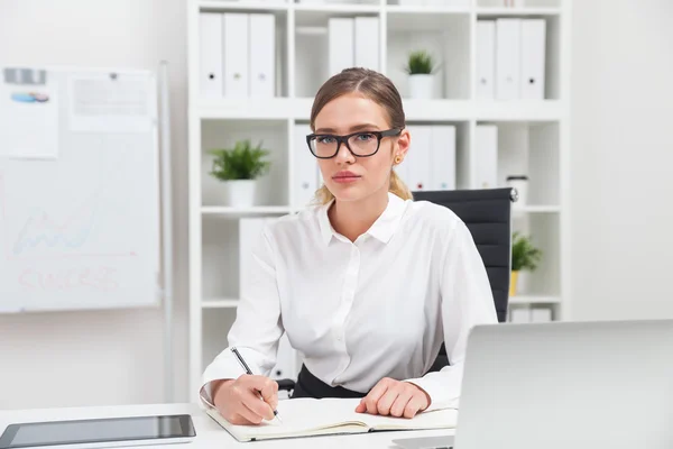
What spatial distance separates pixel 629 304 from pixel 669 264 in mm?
249

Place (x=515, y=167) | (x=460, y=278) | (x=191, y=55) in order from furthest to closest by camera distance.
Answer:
(x=515, y=167)
(x=191, y=55)
(x=460, y=278)

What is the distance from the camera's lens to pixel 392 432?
1058mm

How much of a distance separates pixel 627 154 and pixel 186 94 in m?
1.87

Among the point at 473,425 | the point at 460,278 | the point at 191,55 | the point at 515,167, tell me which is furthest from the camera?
the point at 515,167

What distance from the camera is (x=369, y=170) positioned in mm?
1371

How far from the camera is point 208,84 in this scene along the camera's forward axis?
2760mm

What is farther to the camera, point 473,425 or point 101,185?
point 101,185

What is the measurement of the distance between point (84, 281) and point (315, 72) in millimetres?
1288

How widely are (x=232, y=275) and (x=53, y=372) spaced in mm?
842

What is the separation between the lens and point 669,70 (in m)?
2.85

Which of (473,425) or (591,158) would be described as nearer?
(473,425)

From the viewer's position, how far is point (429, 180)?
9.40 feet

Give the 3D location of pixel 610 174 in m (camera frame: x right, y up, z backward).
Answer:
(1.16, 0.21, -3.06)

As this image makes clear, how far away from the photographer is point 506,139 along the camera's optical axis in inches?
126

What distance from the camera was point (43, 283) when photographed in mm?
2748

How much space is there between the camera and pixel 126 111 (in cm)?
280

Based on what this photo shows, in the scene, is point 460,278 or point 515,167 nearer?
point 460,278

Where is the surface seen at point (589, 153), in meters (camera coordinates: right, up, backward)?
(1.09, 0.31, -3.12)

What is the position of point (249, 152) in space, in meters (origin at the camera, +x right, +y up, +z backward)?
(-0.34, 0.29, -2.85)

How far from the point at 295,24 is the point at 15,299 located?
157 cm

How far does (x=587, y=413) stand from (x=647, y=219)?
94.8 inches

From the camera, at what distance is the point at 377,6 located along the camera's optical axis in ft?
9.22
